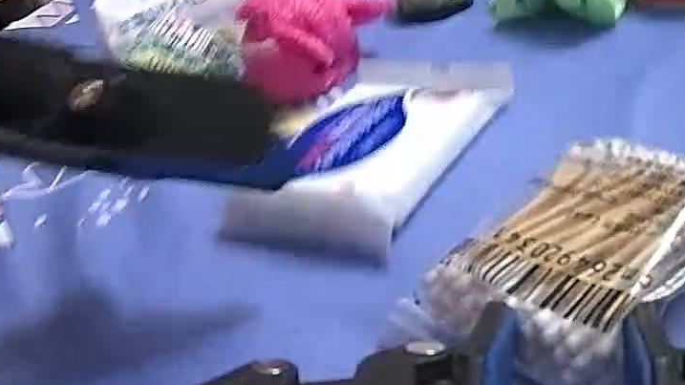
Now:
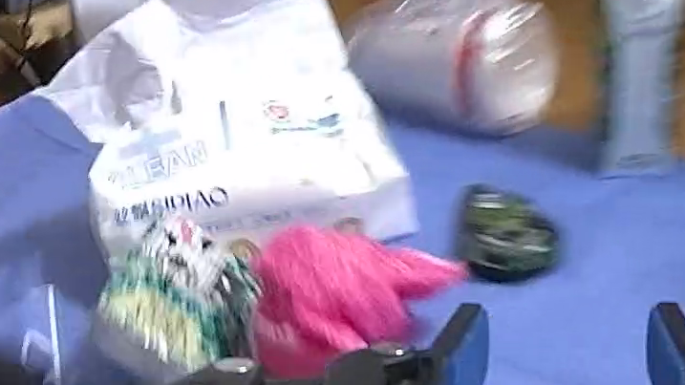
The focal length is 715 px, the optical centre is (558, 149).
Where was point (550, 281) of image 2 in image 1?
[468, 14]
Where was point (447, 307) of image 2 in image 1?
[388, 43]
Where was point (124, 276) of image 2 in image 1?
[137, 47]
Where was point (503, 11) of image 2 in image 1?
out of view
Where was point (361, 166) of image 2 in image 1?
out of view
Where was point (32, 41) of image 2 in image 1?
out of view
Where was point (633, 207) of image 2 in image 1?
out of view
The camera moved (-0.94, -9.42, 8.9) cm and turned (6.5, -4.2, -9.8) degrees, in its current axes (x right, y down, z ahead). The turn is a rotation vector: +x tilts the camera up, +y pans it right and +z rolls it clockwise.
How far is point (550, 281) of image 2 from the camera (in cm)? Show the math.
In image 1: (468, 14)
Lens distortion: small
Corrected for the turn = (468, 14) rotated by (-6.5, 4.2, 9.8) degrees = (539, 88)
Shift in y = 88 - 281 = -193 px
Pixels from centre = 88 - 149 = -61 px
Depth = (focal length × move down - pixels from centre × move ahead) / shift = (715 × (-9.42) - (-61) × 8.9) / (-193) = (-6735.3 - (-542.9)) / (-193) = -6192.4 / (-193) = 32.1 cm
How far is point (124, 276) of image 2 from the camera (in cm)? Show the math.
In image 1: (137, 47)
Lens distortion: too large to triangulate
Depth ≈ 23.0 cm
